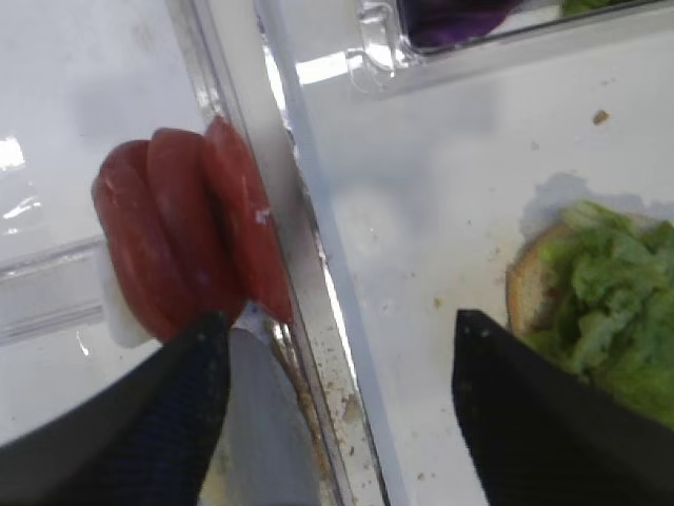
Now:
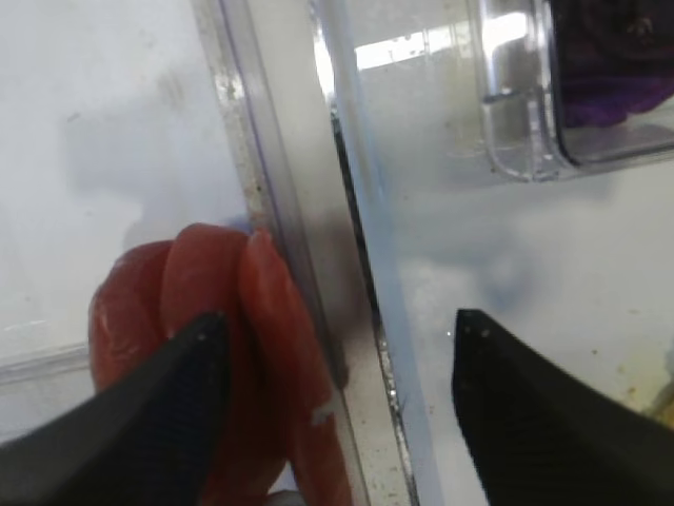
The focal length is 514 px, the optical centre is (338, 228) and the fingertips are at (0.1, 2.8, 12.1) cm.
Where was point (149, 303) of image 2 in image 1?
[139, 166]
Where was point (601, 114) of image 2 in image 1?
[450, 38]
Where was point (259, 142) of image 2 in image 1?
[212, 64]
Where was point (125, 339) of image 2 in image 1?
[124, 188]
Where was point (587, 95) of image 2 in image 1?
[439, 25]
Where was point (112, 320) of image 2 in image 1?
[113, 177]
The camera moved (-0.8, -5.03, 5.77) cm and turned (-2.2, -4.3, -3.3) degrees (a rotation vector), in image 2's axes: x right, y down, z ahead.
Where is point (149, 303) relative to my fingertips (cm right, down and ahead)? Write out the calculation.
Same point in image 1: (139, 166)
Lens distortion: small
With the camera's turn undone = (139, 166) rotated by (2.2, 4.3, 3.3) degrees = (186, 138)
Disparity in y = 138 - 303 = -165 px
Pixels from centre = 138 - 228 = -90 px
Depth = (focal length * move down - pixels from centre * move ahead) / disparity = (514 * (-5.03) - (-90) * 5.77) / (-165) = (-2585.42 - (-519.3)) / (-165) = -2066.12 / (-165) = 12.5 cm
Right of the camera = (x - centre x) * depth / focal length = (149 - 338) * 12.5 / 514 = -4.6 cm
Down from the camera = (y - centre y) * depth / focal length = (303 - 228) * 12.5 / 514 = 1.8 cm
Offset = (right, down, depth) - fingertips = (-4.6, 1.8, 12.5) - (0.1, 2.8, 12.1) = (-4.7, -1.0, 0.4) cm
Is that point where the fingertips would close? maybe
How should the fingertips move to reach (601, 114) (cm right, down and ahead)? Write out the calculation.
Same point in image 1: (450, 38)
Lens distortion: small
With the camera's turn undone = (450, 38) rotated by (2.2, 4.3, 3.3) degrees = (505, 19)
Disparity in x = 505 - 601 = -96 px
Pixels from centre = 505 - 338 = 167 px
Depth = (focal length * move right - pixels from centre * move ahead) / disparity = (514 * (-0.8) - 167 * 5.77) / (-96) = (-411.2 - 963.59) / (-96) = -1374.79 / (-96) = 14.3 cm
Right of the camera = (x - centre x) * depth / focal length = (601 - 338) * 14.3 / 514 = 7.3 cm
Down from the camera = (y - centre y) * depth / focal length = (114 - 228) * 14.3 / 514 = -3.2 cm
Offset = (right, down, depth) - fingertips = (7.3, -3.2, 14.3) - (0.1, 2.8, 12.1) = (7.2, -6.0, 2.2) cm
Is that point where the fingertips would close? no
